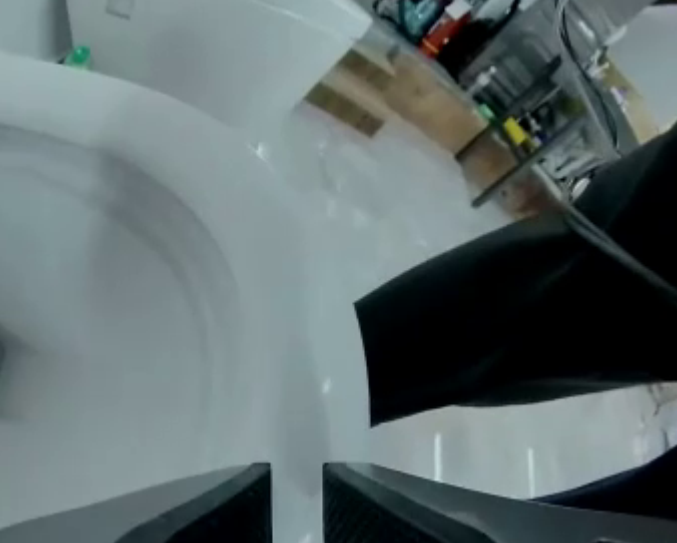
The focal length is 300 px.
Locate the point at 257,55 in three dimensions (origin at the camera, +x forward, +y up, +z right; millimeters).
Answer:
(529, 431, -143)

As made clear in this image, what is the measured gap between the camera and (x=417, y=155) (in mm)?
1518

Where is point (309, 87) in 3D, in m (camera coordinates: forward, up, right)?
(0.664, 0.431, -0.056)

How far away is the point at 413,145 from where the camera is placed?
61.92 inches

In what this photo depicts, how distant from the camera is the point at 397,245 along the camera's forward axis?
0.986 metres

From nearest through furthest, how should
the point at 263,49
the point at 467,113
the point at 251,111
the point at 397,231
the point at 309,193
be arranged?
the point at 263,49, the point at 251,111, the point at 309,193, the point at 397,231, the point at 467,113

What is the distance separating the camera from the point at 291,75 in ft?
1.963

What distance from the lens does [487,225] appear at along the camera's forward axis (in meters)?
1.610

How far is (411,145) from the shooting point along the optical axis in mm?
1555

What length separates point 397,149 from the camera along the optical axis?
1.411m

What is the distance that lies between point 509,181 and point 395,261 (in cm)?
98.0

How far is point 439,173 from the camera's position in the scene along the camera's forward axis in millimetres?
1570

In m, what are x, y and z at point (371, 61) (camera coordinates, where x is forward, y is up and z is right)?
(1.318, 0.987, 0.177)

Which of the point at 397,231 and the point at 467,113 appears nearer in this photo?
the point at 397,231

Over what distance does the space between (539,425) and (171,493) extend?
142.1cm

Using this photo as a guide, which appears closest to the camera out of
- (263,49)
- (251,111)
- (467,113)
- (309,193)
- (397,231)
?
(263,49)

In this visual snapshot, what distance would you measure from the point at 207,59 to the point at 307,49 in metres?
0.197

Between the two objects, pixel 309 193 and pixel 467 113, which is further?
pixel 467 113

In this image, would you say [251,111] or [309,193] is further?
[309,193]

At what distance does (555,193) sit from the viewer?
159.2 cm

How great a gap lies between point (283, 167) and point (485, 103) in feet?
5.588

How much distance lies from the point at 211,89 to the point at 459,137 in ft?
5.429

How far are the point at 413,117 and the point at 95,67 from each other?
1.631 m
